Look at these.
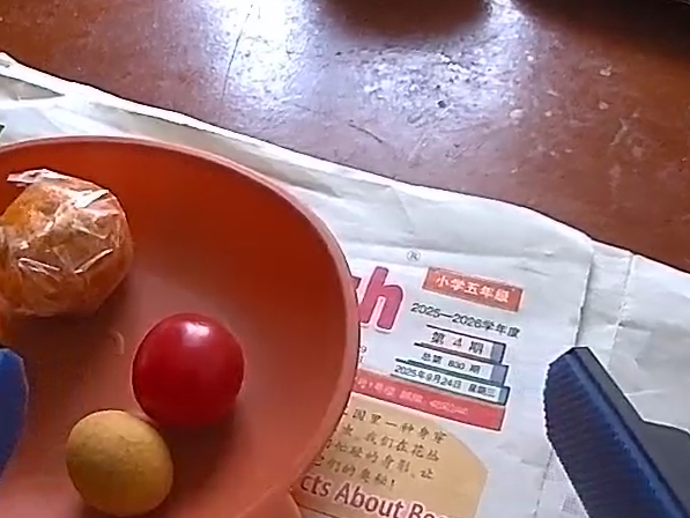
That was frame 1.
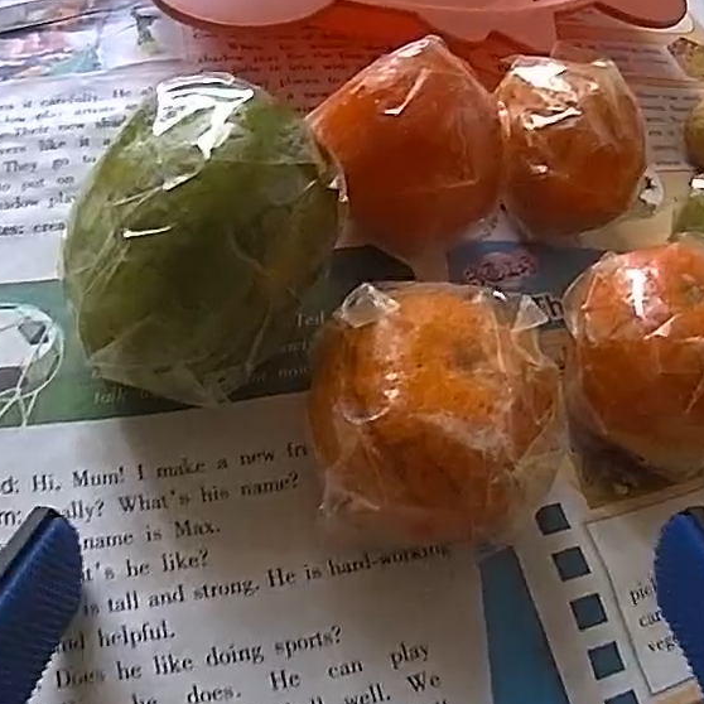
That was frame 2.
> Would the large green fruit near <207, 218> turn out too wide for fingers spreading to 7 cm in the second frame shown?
Nope.
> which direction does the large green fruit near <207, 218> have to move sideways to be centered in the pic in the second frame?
right
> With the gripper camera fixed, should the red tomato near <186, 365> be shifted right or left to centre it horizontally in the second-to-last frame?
right
